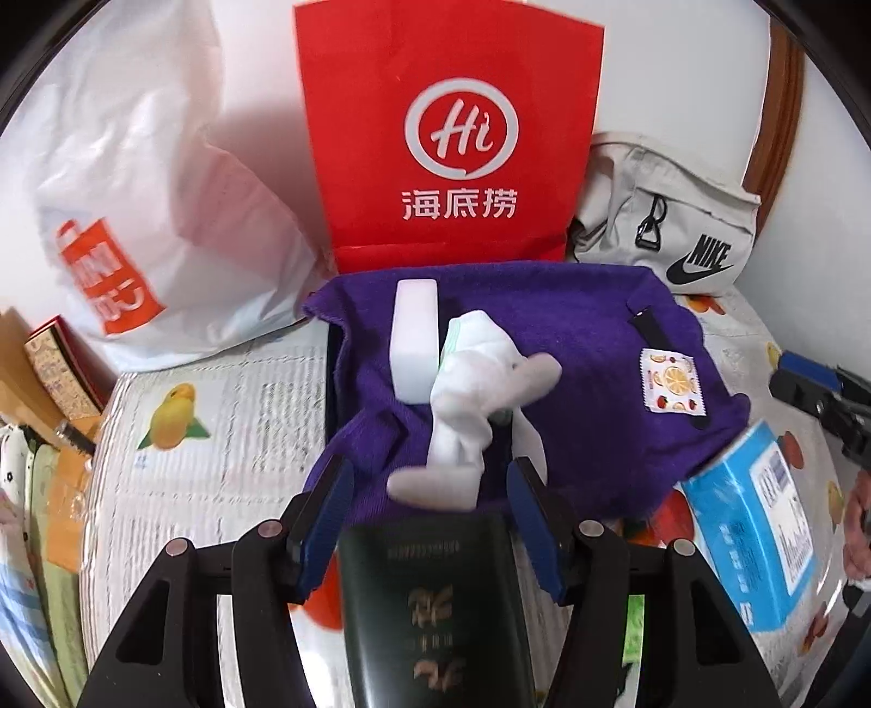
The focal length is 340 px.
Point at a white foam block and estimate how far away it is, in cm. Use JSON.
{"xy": [415, 308], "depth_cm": 22.1}
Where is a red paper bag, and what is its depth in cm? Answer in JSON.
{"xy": [452, 114], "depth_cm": 18.4}
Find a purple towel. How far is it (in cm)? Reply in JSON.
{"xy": [615, 456], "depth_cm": 21.5}
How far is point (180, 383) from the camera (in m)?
0.245
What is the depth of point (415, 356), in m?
0.199
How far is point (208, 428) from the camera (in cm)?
22.2
